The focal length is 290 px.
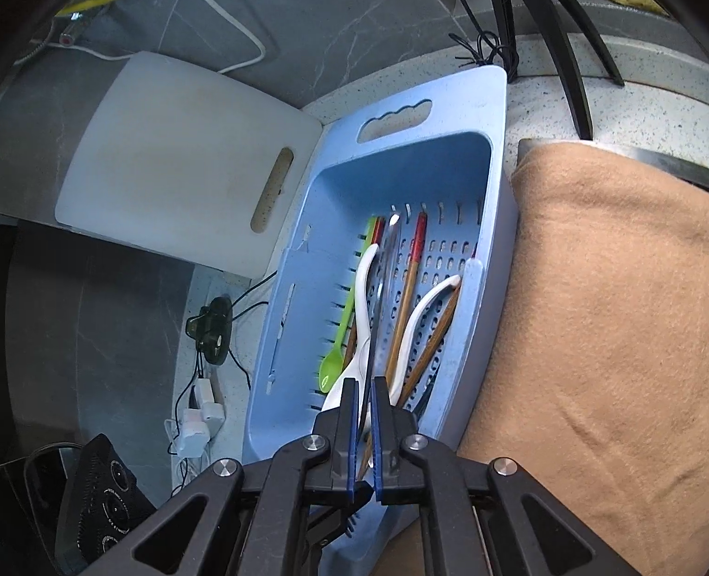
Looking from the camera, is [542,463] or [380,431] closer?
[380,431]

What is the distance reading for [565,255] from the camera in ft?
0.406

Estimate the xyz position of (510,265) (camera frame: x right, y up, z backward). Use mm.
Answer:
(92, 15, -151)

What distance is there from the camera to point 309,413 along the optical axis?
0.269 metres

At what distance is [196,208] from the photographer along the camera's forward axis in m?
0.345

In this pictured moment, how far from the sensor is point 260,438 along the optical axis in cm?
23.1

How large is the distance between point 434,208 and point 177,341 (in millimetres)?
646

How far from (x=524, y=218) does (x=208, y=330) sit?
0.549 m

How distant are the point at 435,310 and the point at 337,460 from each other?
152 millimetres

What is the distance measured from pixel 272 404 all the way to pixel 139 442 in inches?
24.51

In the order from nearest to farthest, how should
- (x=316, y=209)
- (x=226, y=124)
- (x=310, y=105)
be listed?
(x=316, y=209) < (x=226, y=124) < (x=310, y=105)

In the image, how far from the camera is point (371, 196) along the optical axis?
0.255 meters

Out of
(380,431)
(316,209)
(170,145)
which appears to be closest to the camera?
(380,431)

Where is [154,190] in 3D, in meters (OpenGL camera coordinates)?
(-0.269, 0.137, -0.302)

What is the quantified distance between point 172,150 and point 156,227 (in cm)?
10.9

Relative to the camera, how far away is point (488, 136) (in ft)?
0.398

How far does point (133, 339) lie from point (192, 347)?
0.540 ft

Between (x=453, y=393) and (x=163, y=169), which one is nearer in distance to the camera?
(x=453, y=393)

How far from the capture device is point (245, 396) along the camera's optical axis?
398mm

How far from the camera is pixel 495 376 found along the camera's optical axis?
142mm

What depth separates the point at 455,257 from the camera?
20.7cm

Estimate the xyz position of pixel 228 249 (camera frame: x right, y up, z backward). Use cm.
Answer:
(-18.1, 5.8, -38.5)

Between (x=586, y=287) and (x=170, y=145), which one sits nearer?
(x=586, y=287)
